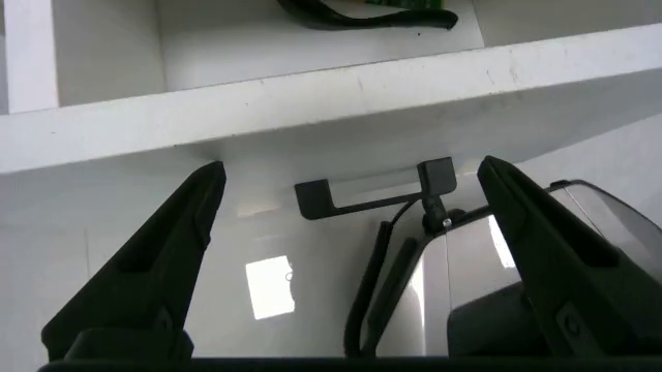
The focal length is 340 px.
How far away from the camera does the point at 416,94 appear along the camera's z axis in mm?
112
